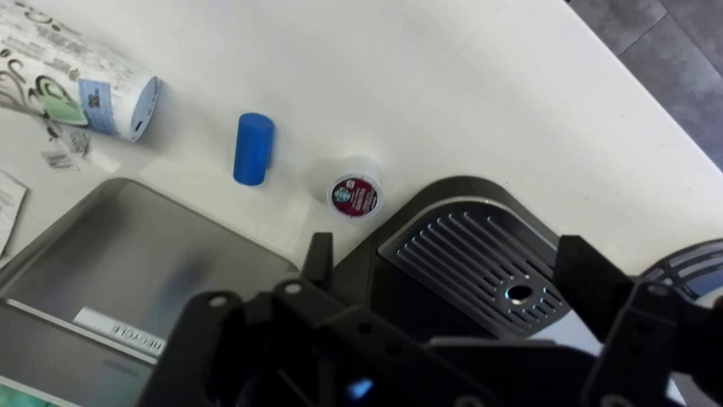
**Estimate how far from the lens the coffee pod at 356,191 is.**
Estimated at 0.362 m.

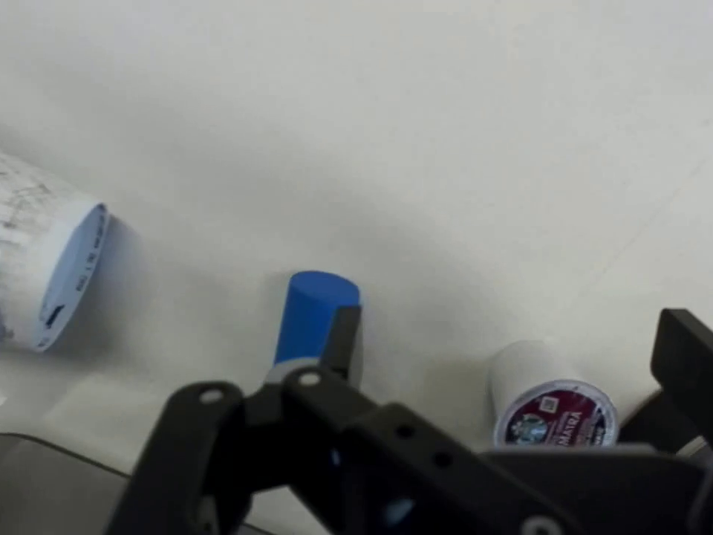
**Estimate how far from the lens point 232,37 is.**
Estimated at 0.210 m.

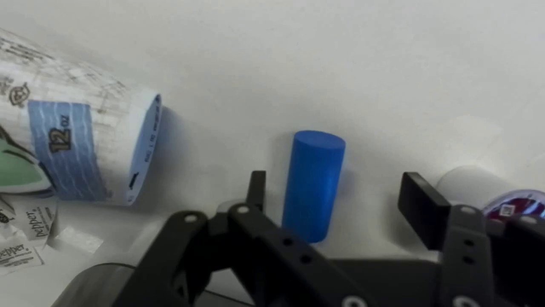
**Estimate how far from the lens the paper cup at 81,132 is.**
Estimated at 0.127 m.

